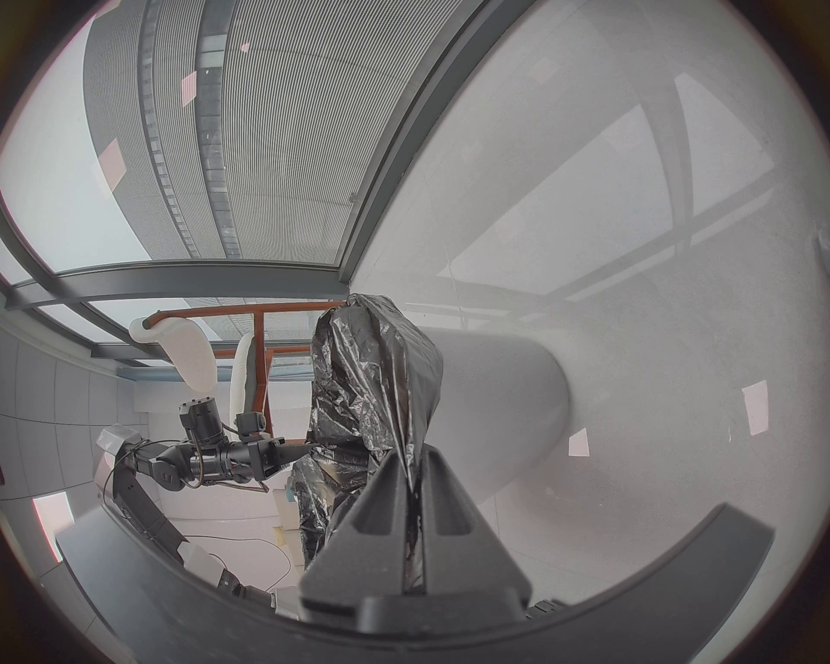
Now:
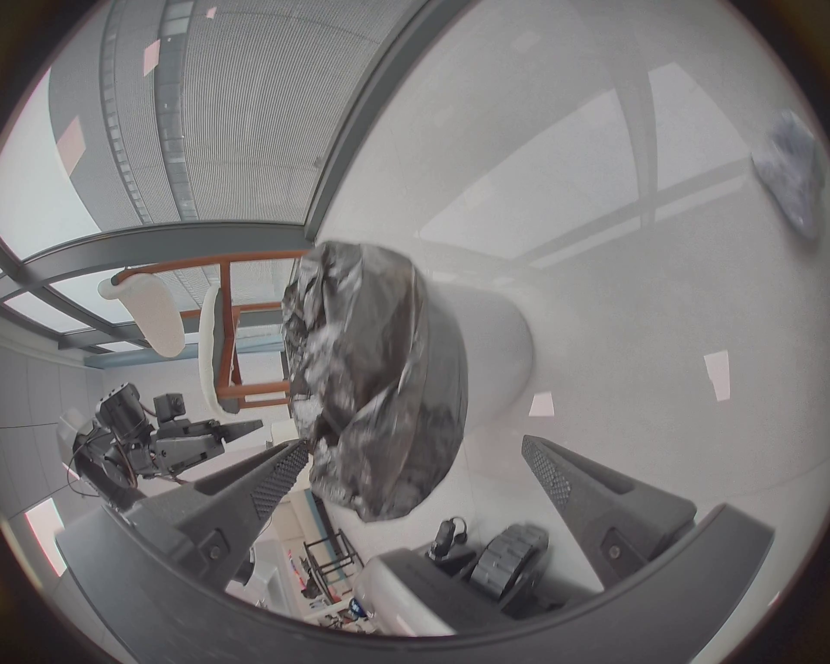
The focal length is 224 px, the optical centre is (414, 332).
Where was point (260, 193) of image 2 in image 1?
[295, 237]
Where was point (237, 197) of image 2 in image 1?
[272, 239]
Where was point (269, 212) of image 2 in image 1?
[305, 255]
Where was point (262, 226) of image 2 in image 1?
[297, 267]
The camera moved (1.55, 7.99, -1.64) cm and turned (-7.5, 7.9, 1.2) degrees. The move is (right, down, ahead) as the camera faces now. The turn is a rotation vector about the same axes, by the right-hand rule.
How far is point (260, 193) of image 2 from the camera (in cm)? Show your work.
In image 1: (295, 237)
Lens distortion: too large to triangulate
Depth ≈ 69.7 cm
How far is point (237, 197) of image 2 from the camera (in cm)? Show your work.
In image 1: (272, 239)
Lens distortion: too large to triangulate
Depth ≈ 67.0 cm
